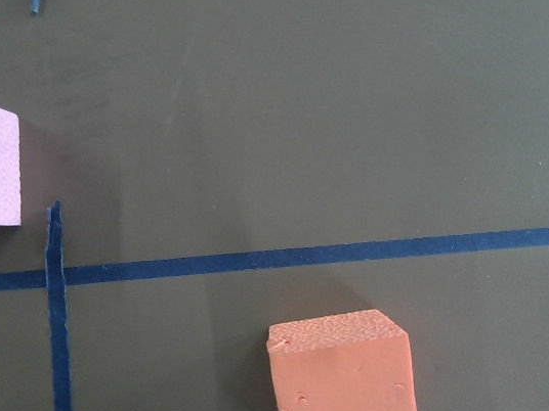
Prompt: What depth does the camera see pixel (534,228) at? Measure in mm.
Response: approximately 260 millimetres

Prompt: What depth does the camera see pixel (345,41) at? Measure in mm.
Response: approximately 264 millimetres

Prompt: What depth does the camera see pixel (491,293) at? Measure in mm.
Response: approximately 258 millimetres

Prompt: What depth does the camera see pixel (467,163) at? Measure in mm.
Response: approximately 262 millimetres

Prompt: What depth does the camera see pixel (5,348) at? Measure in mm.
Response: approximately 254 millimetres

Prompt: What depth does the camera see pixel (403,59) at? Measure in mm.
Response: approximately 264 millimetres

